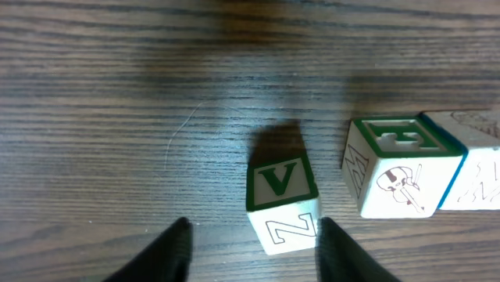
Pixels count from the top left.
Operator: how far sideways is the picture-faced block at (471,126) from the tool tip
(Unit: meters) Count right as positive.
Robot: +0.085
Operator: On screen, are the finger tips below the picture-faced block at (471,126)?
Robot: yes
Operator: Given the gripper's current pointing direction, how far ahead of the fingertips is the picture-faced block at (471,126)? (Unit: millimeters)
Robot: 18
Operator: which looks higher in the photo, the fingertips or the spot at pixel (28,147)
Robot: the spot at pixel (28,147)
